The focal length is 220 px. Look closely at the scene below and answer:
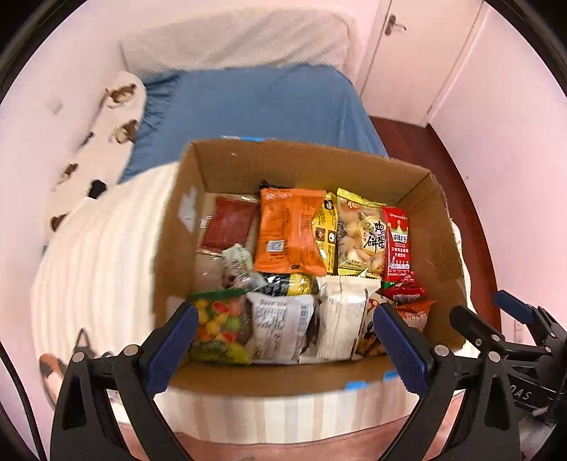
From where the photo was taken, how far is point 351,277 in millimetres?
237

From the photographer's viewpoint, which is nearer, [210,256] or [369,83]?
[210,256]

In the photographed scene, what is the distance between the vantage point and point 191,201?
24.4cm

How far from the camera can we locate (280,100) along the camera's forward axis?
941mm

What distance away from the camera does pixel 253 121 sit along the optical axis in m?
0.877

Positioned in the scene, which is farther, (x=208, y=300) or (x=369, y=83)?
(x=369, y=83)

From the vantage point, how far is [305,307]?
240 mm

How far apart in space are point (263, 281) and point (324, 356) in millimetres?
112

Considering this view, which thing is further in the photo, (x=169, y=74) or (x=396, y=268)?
(x=169, y=74)

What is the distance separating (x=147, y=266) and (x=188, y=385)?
178 mm

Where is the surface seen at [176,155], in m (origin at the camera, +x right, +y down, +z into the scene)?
(-0.461, -0.347, 0.790)

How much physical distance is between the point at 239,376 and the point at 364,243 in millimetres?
228

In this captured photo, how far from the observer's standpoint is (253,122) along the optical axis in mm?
874

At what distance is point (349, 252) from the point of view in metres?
0.280

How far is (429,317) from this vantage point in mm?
248

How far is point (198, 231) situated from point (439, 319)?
1.163 feet

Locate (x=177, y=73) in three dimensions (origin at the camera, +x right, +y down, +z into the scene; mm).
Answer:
(-712, -1079, 988)

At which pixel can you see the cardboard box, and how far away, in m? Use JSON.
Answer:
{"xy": [301, 167], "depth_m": 0.265}
